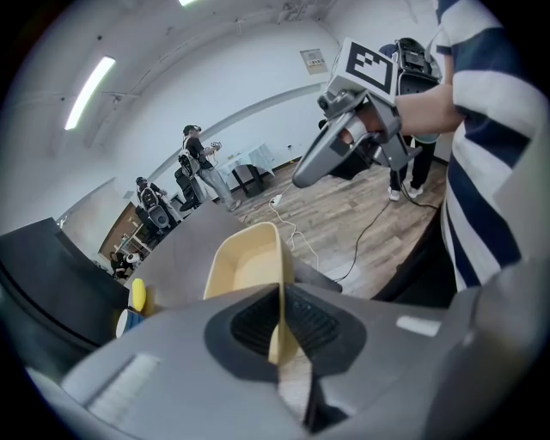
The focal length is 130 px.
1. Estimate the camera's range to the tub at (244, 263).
0.18 metres
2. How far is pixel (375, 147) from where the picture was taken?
0.13 metres
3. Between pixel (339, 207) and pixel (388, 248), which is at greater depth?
Pixel (339, 207)
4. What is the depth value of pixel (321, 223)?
1.32 metres
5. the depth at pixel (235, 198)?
2.71 metres
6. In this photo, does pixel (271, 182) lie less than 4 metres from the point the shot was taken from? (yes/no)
Yes
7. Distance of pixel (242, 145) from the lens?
2.50 metres
